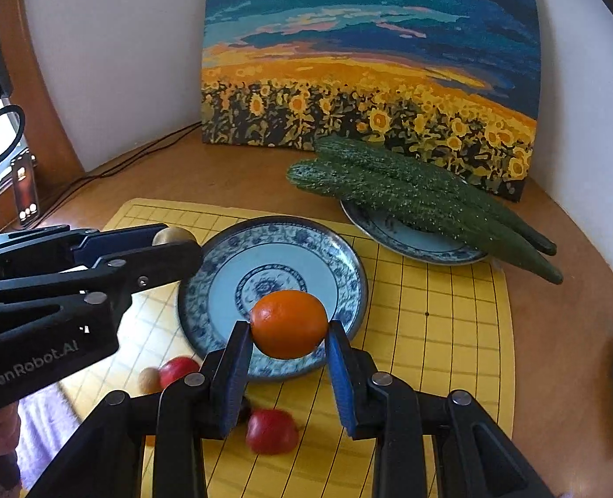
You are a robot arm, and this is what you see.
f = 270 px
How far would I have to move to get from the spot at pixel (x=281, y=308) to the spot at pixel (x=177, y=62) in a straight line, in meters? 0.496m.
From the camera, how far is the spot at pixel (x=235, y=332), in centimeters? 10.7cm.
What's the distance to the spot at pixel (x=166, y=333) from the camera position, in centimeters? 19.2cm.
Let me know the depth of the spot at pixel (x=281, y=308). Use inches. 4.4in.
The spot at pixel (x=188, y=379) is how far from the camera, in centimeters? 7.3cm.
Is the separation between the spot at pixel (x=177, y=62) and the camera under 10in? No.
